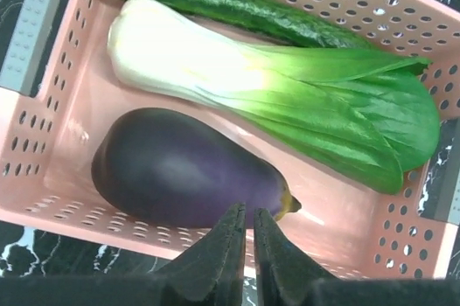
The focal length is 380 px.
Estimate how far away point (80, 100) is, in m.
0.275
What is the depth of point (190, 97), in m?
0.262
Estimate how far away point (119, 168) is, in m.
0.225
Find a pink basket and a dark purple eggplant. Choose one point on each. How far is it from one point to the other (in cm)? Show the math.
Pink basket: at (22, 176), depth ≈ 22.4 cm
Dark purple eggplant: at (179, 167), depth ≈ 22.7 cm
Difference in the image plane ≈ 9.4 cm
Depth difference = 22.7 - 22.4 = 0.3 cm
Straight-line distance = sqrt(difference in the image plane^2 + depth difference^2) = sqrt(9.4^2 + 0.3^2) = 9.4 cm
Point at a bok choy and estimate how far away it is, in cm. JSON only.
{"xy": [283, 97], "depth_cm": 25.3}
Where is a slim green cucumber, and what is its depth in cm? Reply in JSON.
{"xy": [231, 4], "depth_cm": 27.3}
